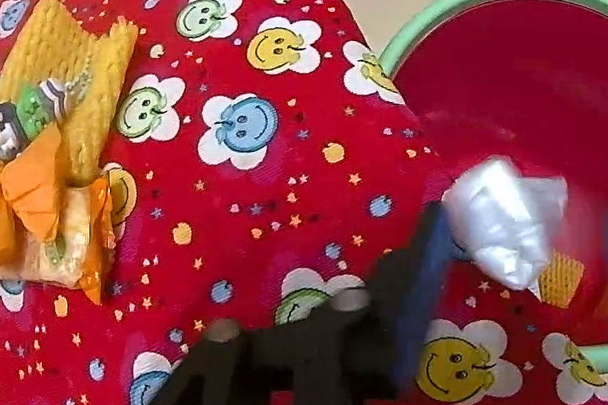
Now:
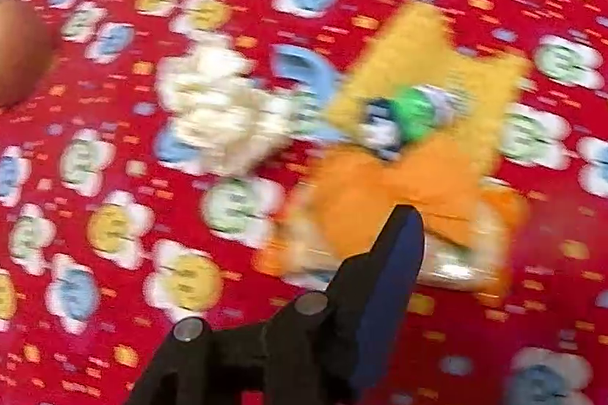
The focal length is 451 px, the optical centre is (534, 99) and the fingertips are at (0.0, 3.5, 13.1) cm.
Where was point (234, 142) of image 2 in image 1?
out of view
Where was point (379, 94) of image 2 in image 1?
[4, 99]
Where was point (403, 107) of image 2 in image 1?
[19, 107]
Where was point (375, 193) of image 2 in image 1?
out of view
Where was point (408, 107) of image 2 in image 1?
[24, 106]
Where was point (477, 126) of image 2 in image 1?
[85, 110]
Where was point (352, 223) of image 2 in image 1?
out of view
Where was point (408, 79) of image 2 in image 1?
[31, 77]
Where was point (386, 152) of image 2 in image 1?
[8, 156]
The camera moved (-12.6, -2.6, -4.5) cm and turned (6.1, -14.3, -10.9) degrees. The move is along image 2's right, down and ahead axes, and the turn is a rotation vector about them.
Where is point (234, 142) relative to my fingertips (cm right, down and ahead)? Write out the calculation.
Match in image 1: out of view, so can't triangulate
Estimated depth ≈ 15.3 cm
Right of the camera ≈ -12.2 cm
Down from the camera ≈ 1.7 cm
From the fingertips = (right, down, depth) − fingertips = (-12.2, 1.7, 15.3) − (0.0, 3.5, 13.1) = (-12.2, -1.8, 2.2) cm
Would the fingertips close on that exact spot? no
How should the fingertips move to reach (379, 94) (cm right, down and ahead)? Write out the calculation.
Match in image 1: (4, 99)
Lens distortion: too large to triangulate
Estimated depth ≈ 18.5 cm
Right of the camera ≈ -6.6 cm
Down from the camera ≈ -0.2 cm
From the fingertips = (right, down, depth) − fingertips = (-6.6, -0.2, 18.5) − (0.0, 3.5, 13.1) = (-6.6, -3.7, 5.4) cm
Would the fingertips close on that exact spot? no
